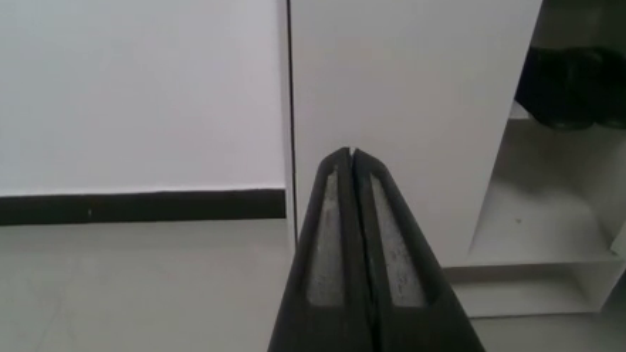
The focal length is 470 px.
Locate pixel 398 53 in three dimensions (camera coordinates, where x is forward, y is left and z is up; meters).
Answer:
(0.447, -0.081, 0.117)

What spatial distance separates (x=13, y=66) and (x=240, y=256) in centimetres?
46.4

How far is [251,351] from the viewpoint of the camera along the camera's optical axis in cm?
69.1

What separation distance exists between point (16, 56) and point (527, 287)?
0.87m

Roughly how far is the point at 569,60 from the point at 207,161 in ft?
1.90

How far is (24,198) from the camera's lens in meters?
0.84

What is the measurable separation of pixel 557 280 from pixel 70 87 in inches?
33.32

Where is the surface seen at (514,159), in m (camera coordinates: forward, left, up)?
(0.833, -0.360, 0.029)

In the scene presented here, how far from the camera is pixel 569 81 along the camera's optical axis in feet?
1.99

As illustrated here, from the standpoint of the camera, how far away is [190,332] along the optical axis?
28.12 inches

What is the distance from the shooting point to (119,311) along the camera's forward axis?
29.32 inches

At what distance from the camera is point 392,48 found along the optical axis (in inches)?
17.46

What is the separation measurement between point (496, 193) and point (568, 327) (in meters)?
0.24

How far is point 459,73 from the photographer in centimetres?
46.5

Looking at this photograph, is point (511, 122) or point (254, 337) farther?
point (511, 122)

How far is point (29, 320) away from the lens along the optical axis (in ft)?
2.40

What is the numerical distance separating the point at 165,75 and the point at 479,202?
0.50 meters

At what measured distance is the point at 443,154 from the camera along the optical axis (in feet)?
1.73

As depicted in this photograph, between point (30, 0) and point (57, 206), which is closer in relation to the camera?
point (30, 0)

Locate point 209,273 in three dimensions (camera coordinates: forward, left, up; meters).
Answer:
(0.800, 0.178, -0.167)

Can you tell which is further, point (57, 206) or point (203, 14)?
point (57, 206)
